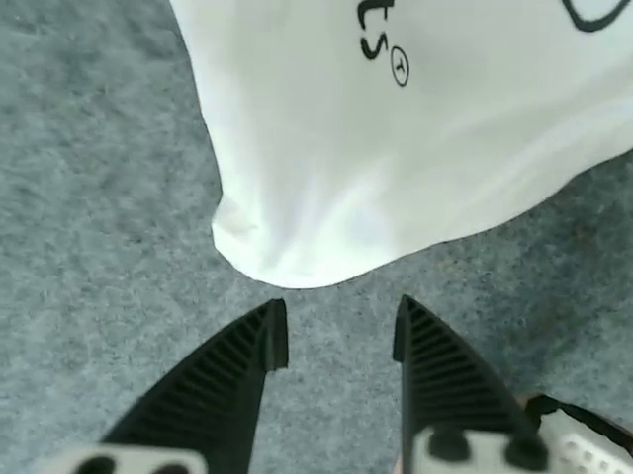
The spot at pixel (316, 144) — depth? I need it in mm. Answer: It's roughly 161 mm from the lens.
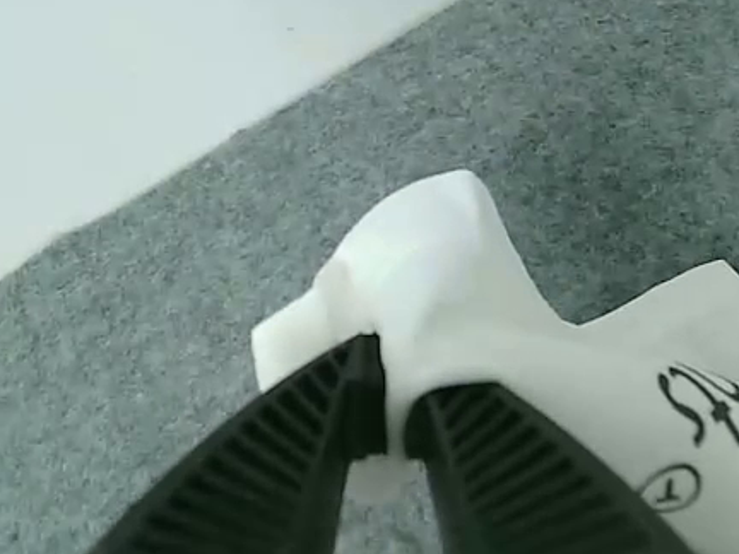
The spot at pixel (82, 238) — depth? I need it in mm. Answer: It's roughly 409 mm from the lens.
